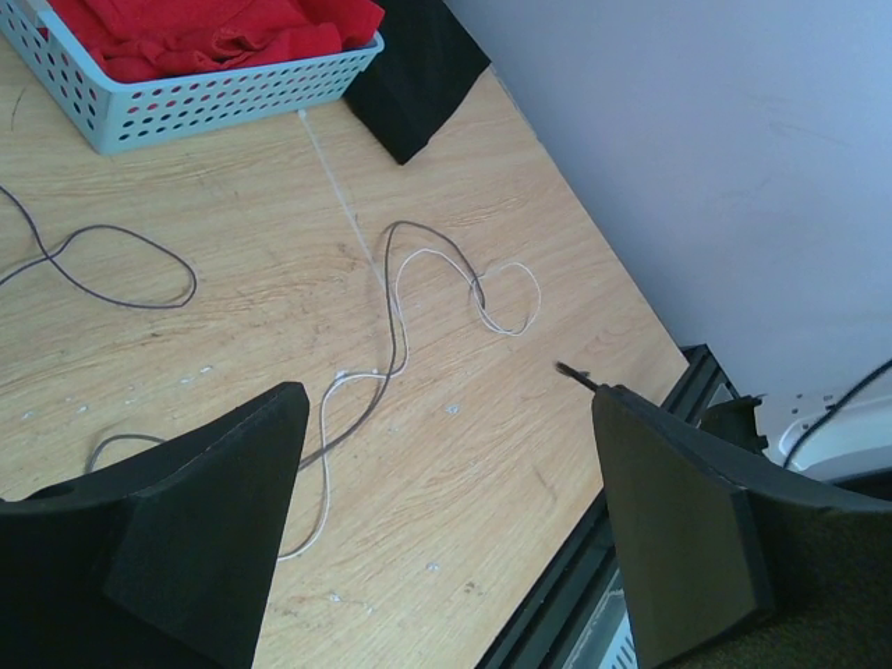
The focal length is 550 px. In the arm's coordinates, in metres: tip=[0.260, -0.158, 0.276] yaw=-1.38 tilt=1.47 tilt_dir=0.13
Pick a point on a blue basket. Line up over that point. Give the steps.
Blue basket: pixel (121, 117)
Going straight down, the gripper lands at: (193, 559)
Error right in the image ≈ -0.129 m
Error up in the image ≈ 0.268 m
Image right, in the arm's axes = (cos(yaw), sin(yaw)) = (cos(-1.38), sin(-1.38)) = (0.190, -0.982)
Image up, in the arm's axes = (-sin(yaw), cos(yaw)) = (0.982, 0.190)
Move = error right × image right + error up × image up = -0.129 × (0.190, -0.982) + 0.268 × (0.982, 0.190) = (0.239, 0.178) m
Goal = tip + move = (0.260, -0.158) + (0.239, 0.178) = (0.499, 0.020) m
Distance to move = √(0.239² + 0.178²) = 0.298 m
Lined up to begin with (within 0.02 m)? 0.298 ≥ 0.02, so no
